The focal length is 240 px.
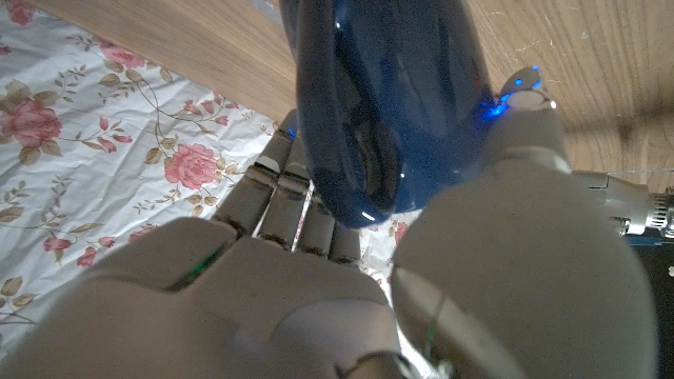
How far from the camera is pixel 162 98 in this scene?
41.6cm

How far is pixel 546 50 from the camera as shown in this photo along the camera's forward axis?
242mm

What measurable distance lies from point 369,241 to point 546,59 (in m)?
0.50

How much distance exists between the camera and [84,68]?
0.36 m

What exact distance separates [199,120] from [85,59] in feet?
0.52

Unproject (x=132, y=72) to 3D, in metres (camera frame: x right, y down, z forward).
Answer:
(-0.345, -0.192, 0.390)

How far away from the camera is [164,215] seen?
41.3cm

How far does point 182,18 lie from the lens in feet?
0.96

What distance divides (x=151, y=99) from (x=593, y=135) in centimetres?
72.0

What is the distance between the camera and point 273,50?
1.034 feet

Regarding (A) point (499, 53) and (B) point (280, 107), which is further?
(B) point (280, 107)

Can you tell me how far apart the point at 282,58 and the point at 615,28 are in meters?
0.35

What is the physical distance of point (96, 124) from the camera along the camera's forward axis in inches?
14.28

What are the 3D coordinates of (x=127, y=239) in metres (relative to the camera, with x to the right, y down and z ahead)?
(-0.345, 0.063, 0.381)

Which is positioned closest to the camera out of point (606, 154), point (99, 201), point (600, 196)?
point (600, 196)

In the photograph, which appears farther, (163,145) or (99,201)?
(163,145)

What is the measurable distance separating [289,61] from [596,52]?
344 millimetres

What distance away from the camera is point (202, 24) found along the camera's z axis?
0.971 ft

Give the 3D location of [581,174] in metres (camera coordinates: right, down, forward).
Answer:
(0.345, -0.031, 0.338)

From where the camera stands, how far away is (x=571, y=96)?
11.68 inches

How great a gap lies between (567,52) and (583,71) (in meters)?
0.04

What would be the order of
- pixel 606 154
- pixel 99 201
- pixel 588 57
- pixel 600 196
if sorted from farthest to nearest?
pixel 606 154 → pixel 99 201 → pixel 600 196 → pixel 588 57

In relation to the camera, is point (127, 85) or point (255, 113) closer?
point (127, 85)
